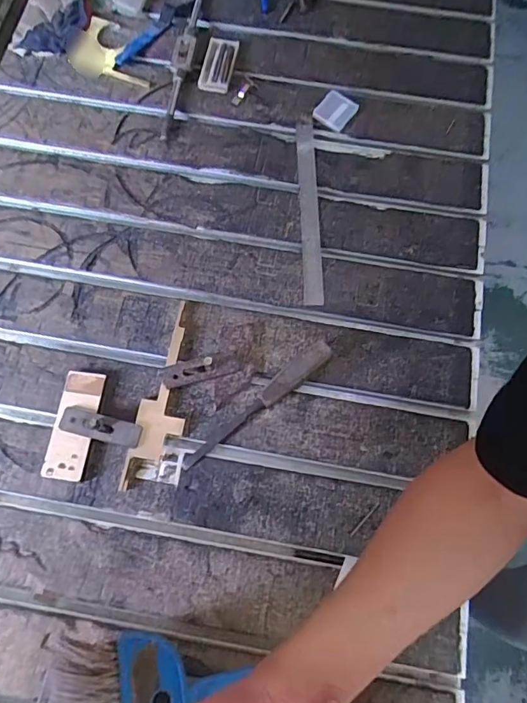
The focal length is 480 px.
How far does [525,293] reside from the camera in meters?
1.499

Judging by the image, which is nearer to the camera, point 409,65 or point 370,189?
point 370,189

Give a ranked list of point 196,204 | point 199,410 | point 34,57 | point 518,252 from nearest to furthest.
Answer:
1. point 199,410
2. point 196,204
3. point 34,57
4. point 518,252

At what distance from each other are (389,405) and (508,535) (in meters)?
0.269

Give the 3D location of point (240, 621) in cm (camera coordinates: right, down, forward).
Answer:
(-2.5, 30.1, 52.9)

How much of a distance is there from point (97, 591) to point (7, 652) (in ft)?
0.353

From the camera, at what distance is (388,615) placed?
35.9 centimetres

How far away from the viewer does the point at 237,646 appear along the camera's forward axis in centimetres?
52.7

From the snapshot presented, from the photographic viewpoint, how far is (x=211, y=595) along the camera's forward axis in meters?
0.536

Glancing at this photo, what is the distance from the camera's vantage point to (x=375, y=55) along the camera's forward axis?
804 millimetres

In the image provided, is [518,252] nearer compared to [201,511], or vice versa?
[201,511]

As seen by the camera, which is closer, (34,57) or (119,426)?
(119,426)

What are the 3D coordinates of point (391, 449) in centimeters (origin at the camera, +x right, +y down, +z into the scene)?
(15.9, 12.1, 59.0)

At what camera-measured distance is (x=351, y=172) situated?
0.719 meters

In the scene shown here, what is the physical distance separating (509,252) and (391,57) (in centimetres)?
94.3

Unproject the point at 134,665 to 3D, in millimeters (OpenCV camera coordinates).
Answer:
(-112, 272, 410)

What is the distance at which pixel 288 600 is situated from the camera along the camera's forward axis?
535mm

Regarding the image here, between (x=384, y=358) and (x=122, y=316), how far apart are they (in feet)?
1.168

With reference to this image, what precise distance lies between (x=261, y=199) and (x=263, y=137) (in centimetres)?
11.1

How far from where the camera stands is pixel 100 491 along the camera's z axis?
0.572 meters

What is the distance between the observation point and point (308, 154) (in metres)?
0.727

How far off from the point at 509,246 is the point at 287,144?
3.644 ft

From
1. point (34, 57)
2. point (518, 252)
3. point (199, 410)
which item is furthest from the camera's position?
point (518, 252)
